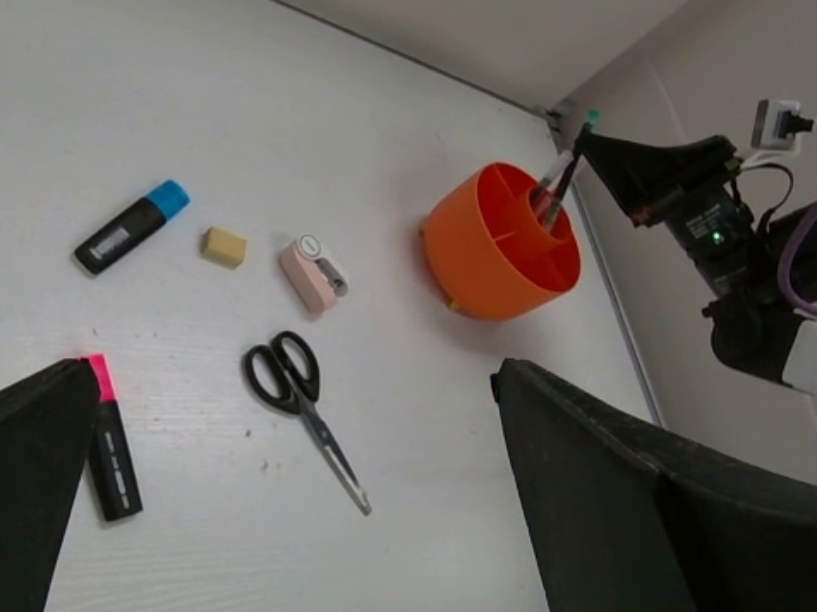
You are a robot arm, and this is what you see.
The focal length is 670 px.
For the cream eraser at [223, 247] to come late in a sideways sweep across the picture, which side should the sweep start on, right or left?
Answer:
right
In an unaltered print of this photo, which half, right or left, should you tell a friend to check for the cream eraser?
Answer:
left
